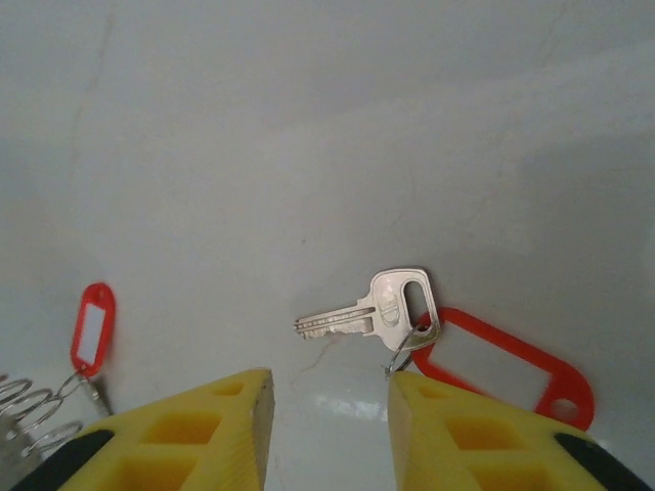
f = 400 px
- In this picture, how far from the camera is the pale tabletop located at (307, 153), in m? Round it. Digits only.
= 0.13
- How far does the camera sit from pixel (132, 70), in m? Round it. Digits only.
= 0.17
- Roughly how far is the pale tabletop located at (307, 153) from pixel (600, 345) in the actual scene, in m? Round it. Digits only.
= 0.10
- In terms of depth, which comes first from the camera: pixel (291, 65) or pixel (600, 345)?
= pixel (600, 345)
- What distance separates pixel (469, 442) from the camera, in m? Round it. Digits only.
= 0.07
